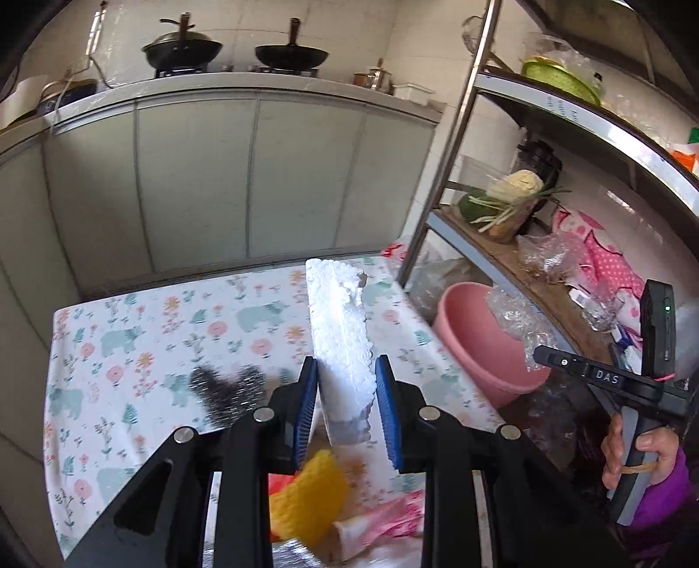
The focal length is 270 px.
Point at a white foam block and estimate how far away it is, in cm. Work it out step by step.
Location: (341, 337)
Edge pixels: (314, 354), (371, 347)
Apparent span = √((371 − 314)² + (354 − 347)²) = 57 px
Actual span ≈ 2.9 cm
Distance from the camera = focal length × actual span ÷ apparent span = 270 × 2.9 ÷ 57 = 13.7 cm
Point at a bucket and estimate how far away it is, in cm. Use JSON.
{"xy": [472, 332], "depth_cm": 50.5}
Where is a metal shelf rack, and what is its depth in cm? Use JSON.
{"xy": [455, 143], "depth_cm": 53.7}
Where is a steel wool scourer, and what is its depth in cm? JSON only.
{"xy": [227, 389], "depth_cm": 20.4}
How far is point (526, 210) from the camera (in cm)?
52.7
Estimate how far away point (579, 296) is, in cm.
44.5
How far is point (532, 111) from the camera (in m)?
0.540
